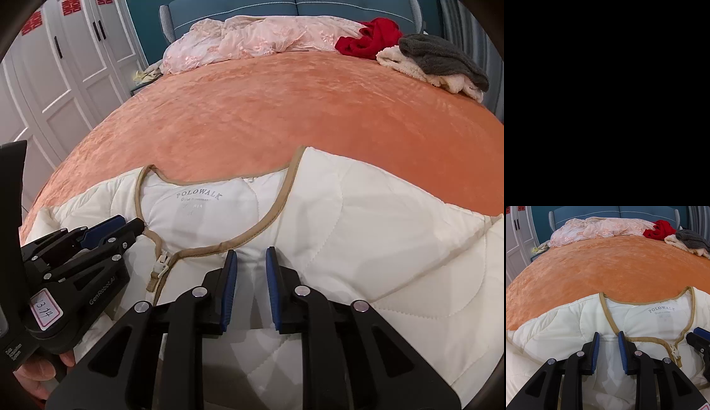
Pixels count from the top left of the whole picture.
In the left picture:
Please report the distance between the lens and the zipper @ (161, 268). -> The depth of the zipper @ (161, 268) is 11.4 centimeters.
For this image, is the camera closer to the surface at (244, 273) or not, when compared with the surface at (123, 65)? -> yes
depth of the surface at (101, 289) -> The estimated depth of the surface at (101, 289) from the camera is 7.6 centimeters.
